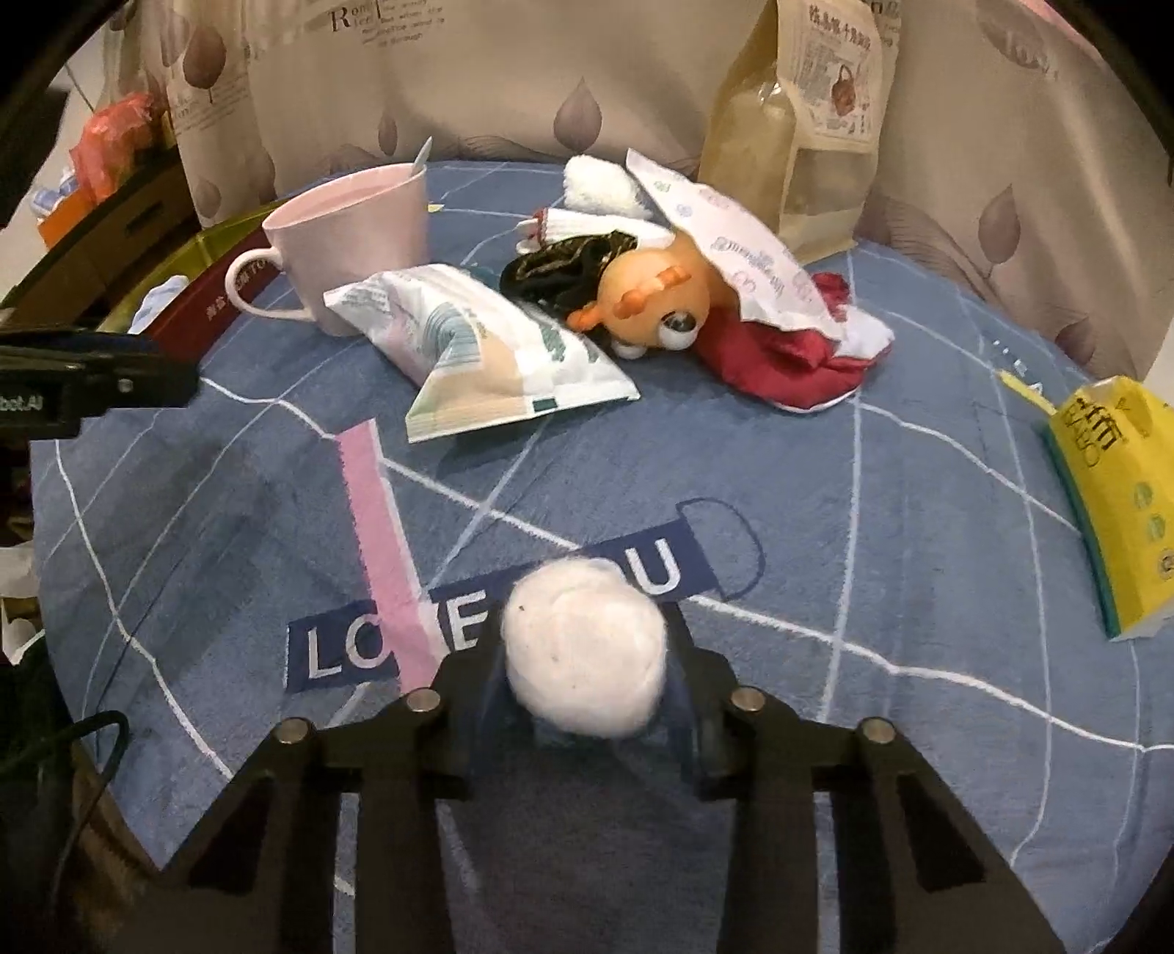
Estimate the white tissue at (585, 641)'s real width, not how big it looks in the image. Use m. Just the number.
0.035
